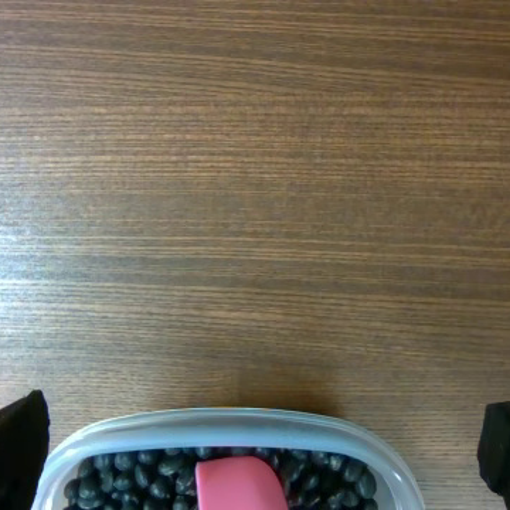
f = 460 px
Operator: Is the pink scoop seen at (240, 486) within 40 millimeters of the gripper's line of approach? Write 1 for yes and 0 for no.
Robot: 0
